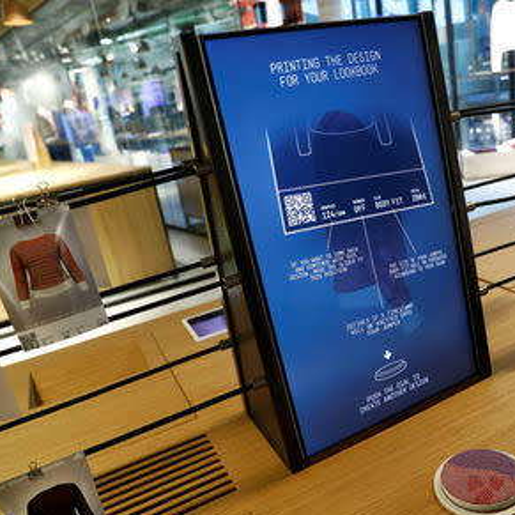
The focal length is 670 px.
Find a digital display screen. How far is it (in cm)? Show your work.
Position in the image: (345, 218)
Opposite edges: (310, 30), (384, 416)
Apparent size = sqrt((384 - 310)^2 + (416 - 30)^2) = 393 px
Actual size: about 50.2 cm
Depth = focal length * actual size / apparent size = 670 * 50.2 / 393 = 85.6 cm
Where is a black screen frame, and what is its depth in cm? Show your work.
Position in the image: (250, 257)
Opposite edges: (292, 27), (370, 434)
Apparent size = sqrt((370 - 292)^2 + (434 - 27)^2) = 414 px
Actual size: about 49.5 cm
Depth = focal length * actual size / apparent size = 670 * 49.5 / 414 = 80.1 cm
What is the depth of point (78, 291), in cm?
76.0
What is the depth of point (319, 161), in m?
0.83
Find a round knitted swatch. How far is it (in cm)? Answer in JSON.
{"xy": [482, 480], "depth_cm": 78.1}
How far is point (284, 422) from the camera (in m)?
0.83
